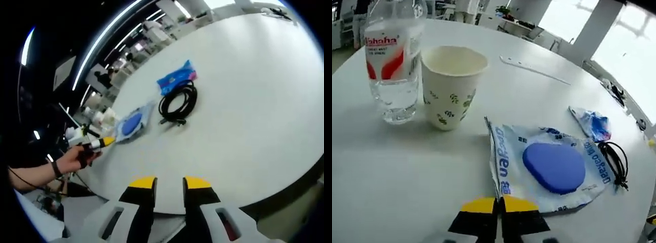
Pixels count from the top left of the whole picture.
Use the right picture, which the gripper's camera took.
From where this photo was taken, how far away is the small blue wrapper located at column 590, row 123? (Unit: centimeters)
It's 26.6 cm away.

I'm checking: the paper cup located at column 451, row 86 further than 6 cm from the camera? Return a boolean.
true

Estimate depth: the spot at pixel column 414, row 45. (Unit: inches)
It's about 3.7 in away.

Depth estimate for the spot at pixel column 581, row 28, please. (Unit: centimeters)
231.2 cm or so.

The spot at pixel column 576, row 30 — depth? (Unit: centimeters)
Approximately 244.2 cm.

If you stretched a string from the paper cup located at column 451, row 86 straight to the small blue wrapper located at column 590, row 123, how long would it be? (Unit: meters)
That's roughly 0.294 m.

